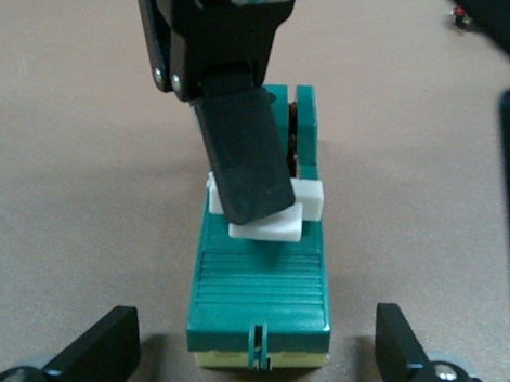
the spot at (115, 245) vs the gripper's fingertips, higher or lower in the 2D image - higher
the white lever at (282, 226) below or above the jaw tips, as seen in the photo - above
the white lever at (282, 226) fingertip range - 5.8 centimetres
